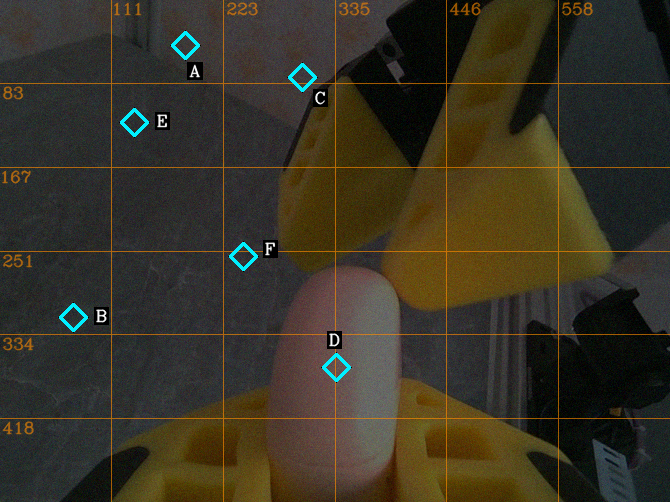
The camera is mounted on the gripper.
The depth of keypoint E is 0.533 m.
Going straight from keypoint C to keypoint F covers 0.368 m.
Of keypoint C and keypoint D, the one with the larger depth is keypoint C.
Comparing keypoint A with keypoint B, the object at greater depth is keypoint A.
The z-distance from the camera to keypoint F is 0.445 m.
